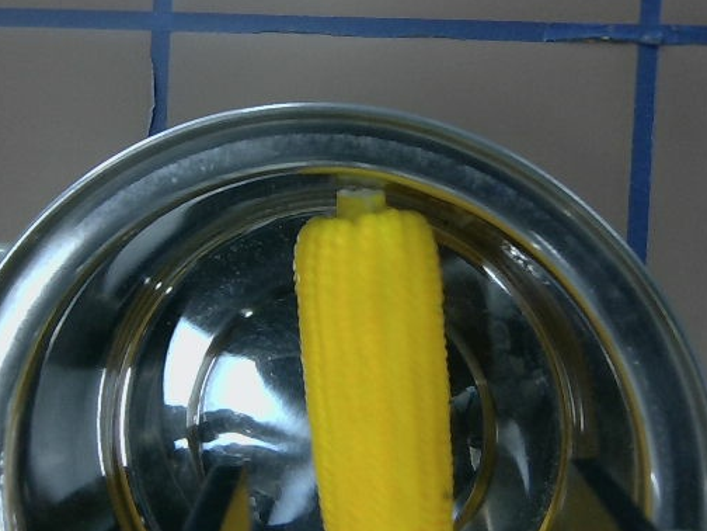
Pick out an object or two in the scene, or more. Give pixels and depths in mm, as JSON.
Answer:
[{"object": "corn", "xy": [376, 392], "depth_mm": 233}]

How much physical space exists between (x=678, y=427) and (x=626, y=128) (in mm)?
176

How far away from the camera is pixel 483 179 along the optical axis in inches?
7.51

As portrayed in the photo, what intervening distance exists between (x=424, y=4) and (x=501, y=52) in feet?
0.15

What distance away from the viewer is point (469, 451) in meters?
0.29

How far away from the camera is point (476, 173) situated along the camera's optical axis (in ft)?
0.63

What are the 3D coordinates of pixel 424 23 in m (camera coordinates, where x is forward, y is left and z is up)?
(0.322, -0.035, 0.121)

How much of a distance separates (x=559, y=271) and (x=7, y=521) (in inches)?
7.53

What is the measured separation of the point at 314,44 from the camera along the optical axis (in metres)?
0.33

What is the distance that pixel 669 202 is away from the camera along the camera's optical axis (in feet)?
1.04

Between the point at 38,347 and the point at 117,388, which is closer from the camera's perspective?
the point at 38,347

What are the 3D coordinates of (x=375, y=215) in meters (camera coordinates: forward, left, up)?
(0.228, -0.008, 0.017)

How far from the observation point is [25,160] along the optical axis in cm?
33.9

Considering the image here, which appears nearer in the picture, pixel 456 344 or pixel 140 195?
pixel 140 195

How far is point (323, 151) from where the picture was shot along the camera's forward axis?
19.3 cm

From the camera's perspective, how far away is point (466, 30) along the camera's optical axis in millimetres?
321

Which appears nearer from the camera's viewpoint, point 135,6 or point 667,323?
point 667,323

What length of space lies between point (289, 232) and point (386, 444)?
0.318ft
